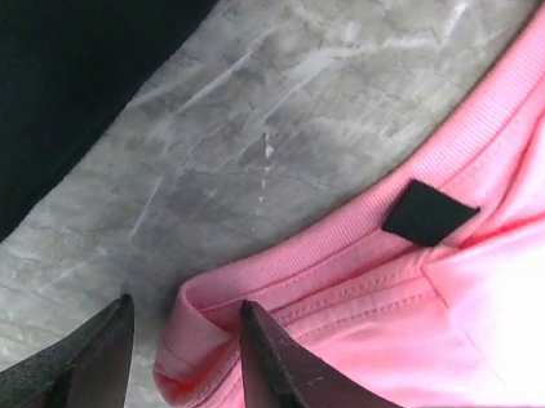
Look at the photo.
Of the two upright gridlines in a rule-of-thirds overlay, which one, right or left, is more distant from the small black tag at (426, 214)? left
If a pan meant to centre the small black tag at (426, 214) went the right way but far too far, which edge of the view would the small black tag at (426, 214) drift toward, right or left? left
